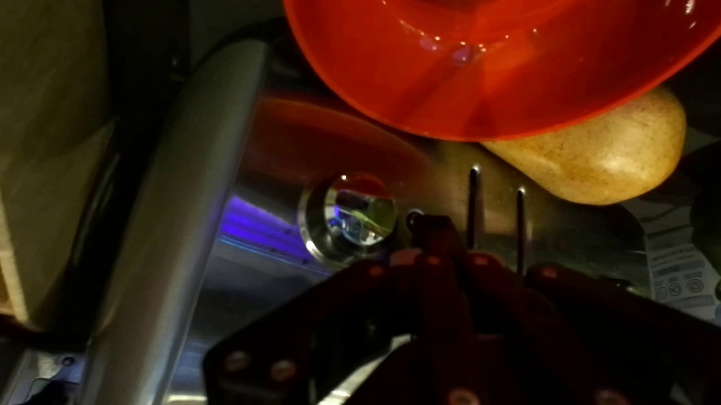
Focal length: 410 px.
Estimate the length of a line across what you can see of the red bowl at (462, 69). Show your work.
Real size ≈ 12.1 cm
Edge pixels: (316, 70), (676, 70)
Size in pixels = 676 − 316 = 360 px
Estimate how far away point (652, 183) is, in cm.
17.7
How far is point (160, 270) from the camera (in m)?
0.137
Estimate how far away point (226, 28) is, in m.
0.216
